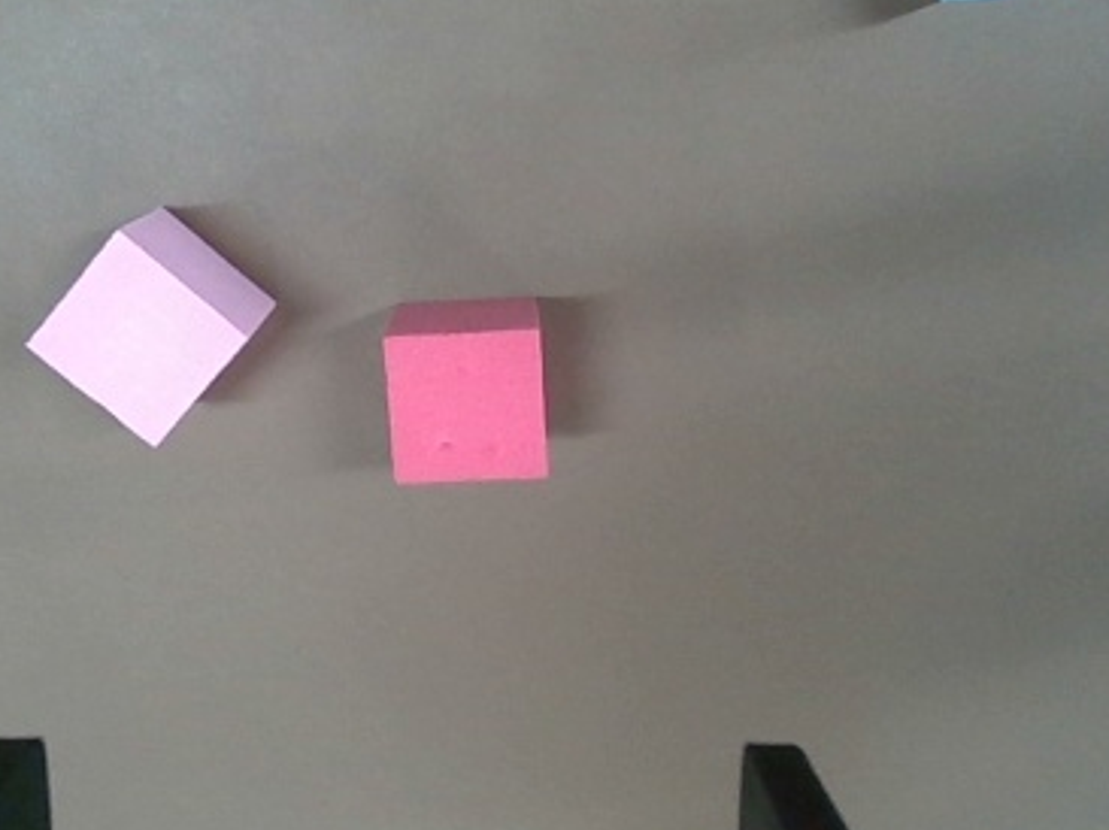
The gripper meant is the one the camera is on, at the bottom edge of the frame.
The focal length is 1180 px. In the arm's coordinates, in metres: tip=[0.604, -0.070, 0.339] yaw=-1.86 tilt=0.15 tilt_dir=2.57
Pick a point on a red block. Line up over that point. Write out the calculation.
Red block: at (468, 395)
Spot straight below the gripper: (472, 355)
Error right in the image ≈ -0.002 m
Error up in the image ≈ -0.015 m
Image right, in the arm's axes = (cos(yaw), sin(yaw)) = (cos(-1.86), sin(-1.86)) = (-0.285, -0.958)
Image up, in the arm's axes = (-sin(yaw), cos(yaw)) = (0.958, -0.285)
Move = error right × image right + error up × image up = -0.002 × (-0.285, -0.958) + (-0.015) × (0.958, -0.285) = (-0.014, 0.006) m
New position = tip + move = (0.604, -0.070) + (-0.014, 0.006) = (0.590, -0.064) m
Length of the move = √((-0.014)² + 0.006²) = 0.015 m
Already lined up (within 0.02 m)? 0.015 < 0.02, so yes
